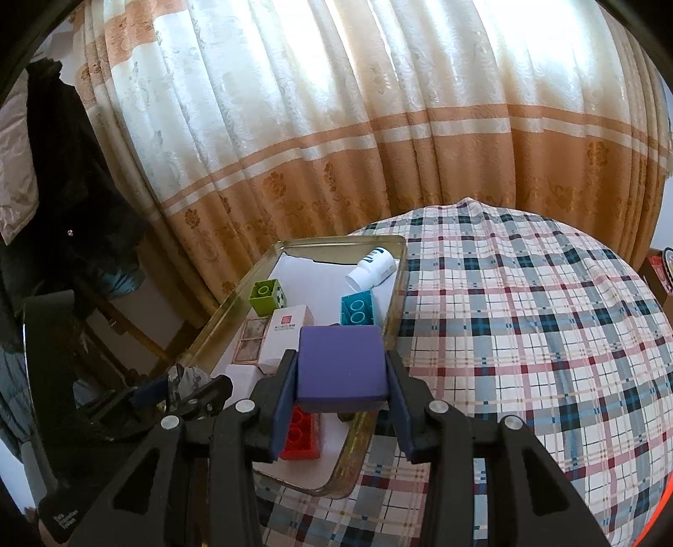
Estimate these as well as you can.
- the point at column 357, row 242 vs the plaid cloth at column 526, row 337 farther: the point at column 357, row 242
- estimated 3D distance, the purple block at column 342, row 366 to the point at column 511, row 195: 584 mm
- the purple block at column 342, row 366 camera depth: 107 mm
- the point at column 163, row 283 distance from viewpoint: 1112 mm
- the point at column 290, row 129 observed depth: 620 mm
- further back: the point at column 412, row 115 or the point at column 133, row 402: the point at column 412, row 115
